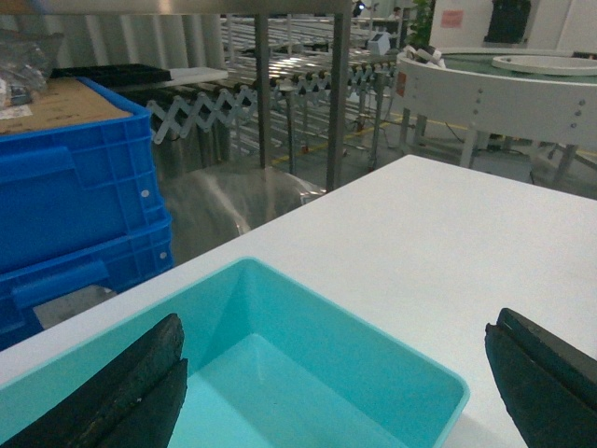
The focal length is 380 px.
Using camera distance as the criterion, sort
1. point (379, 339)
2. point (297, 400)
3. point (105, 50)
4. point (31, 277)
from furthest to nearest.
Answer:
point (105, 50)
point (31, 277)
point (297, 400)
point (379, 339)

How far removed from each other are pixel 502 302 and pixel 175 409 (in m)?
0.484

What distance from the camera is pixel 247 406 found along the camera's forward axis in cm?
34.9

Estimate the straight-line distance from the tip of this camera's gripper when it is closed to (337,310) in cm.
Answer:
22.1

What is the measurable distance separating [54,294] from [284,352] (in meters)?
0.318

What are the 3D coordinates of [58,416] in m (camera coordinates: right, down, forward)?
(-0.043, 0.032, 0.065)

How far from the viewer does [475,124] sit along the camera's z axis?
1.689 m

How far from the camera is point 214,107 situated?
1.585 m

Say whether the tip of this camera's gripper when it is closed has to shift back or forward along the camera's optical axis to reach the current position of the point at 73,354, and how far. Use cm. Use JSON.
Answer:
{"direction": "forward", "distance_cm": 17.8}

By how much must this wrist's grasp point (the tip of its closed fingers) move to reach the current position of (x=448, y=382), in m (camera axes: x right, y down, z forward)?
(0.088, 0.079, 0.156)

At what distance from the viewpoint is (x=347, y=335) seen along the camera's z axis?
1.046 ft

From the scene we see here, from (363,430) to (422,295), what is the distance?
218mm

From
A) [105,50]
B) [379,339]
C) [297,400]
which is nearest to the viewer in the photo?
[379,339]

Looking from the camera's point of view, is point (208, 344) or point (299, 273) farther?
point (299, 273)

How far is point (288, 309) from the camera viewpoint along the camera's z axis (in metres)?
0.365

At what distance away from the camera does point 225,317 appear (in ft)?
1.266

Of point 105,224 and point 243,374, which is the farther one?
point 105,224

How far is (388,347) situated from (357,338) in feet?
0.100

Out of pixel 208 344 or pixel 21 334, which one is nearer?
pixel 208 344

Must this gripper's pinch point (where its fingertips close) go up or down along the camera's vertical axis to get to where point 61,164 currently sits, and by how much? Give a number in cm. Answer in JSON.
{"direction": "up", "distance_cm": 10.3}

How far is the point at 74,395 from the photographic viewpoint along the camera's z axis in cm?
7.0

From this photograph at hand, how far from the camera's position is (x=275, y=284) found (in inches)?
14.43

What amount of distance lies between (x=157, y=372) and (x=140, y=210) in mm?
496

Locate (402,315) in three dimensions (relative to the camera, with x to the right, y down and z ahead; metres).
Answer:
(0.118, 0.100, 0.463)

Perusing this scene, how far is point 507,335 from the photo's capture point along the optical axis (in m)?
0.096

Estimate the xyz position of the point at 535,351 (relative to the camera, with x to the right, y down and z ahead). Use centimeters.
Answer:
(5.2, 2.7, 8.5)

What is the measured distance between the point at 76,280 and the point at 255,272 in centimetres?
27.7
